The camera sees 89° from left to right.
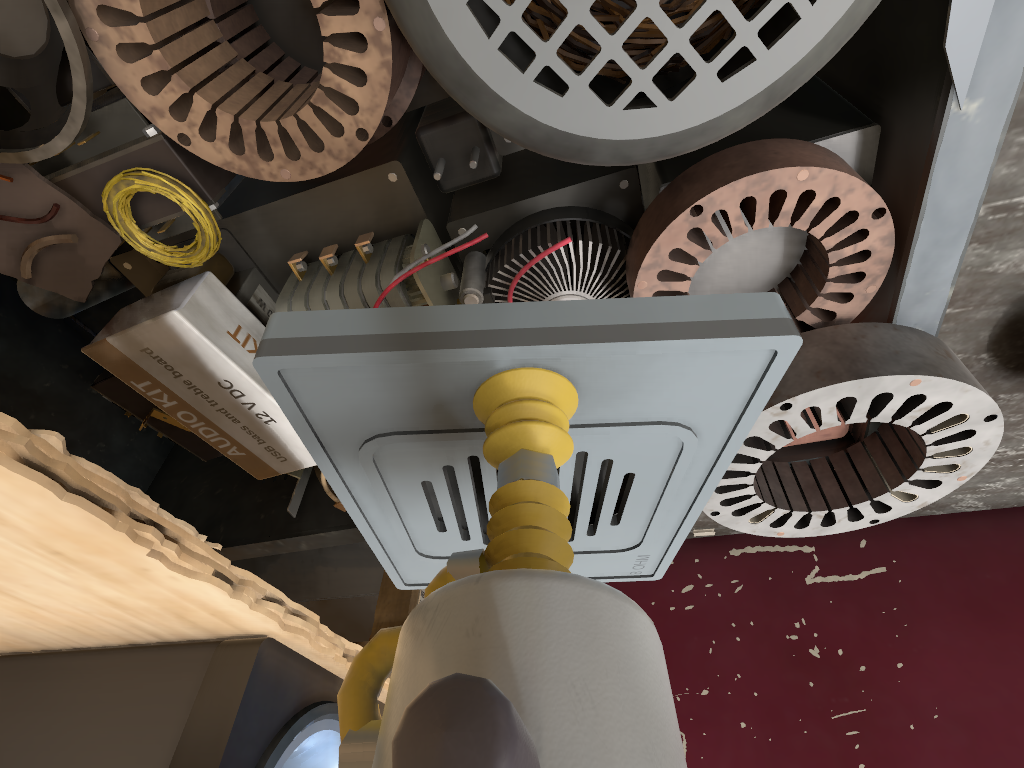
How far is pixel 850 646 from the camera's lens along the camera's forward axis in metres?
0.564

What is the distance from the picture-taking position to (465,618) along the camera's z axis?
6.5 centimetres

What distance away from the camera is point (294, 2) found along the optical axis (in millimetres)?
234

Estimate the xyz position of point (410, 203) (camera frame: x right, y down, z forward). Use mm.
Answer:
(-51, -90, 258)

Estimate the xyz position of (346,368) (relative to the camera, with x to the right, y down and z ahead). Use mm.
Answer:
(-36, -3, 113)

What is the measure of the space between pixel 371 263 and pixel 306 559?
13.26 inches

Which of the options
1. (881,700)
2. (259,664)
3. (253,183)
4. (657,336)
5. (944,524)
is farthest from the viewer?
(944,524)

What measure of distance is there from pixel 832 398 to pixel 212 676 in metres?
0.267

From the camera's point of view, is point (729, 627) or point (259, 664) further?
point (729, 627)

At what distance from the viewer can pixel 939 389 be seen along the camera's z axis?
207 millimetres

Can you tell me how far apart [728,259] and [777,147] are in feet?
0.177

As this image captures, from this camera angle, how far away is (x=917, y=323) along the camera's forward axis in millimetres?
223

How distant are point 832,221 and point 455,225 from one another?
0.167 meters

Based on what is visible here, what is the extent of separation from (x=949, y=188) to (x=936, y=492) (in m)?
0.158

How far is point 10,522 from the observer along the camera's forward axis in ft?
0.467

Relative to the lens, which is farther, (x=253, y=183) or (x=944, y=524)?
(x=944, y=524)

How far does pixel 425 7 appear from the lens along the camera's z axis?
0.141 m

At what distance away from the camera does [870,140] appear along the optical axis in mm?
198

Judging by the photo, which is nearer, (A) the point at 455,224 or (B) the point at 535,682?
(B) the point at 535,682

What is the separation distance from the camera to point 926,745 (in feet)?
1.627

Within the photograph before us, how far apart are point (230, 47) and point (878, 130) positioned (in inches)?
10.18

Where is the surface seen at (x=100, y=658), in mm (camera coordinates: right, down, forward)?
(-171, 114, 214)

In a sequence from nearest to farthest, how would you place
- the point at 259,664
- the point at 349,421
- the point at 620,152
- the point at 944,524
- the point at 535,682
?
the point at 535,682, the point at 349,421, the point at 620,152, the point at 259,664, the point at 944,524
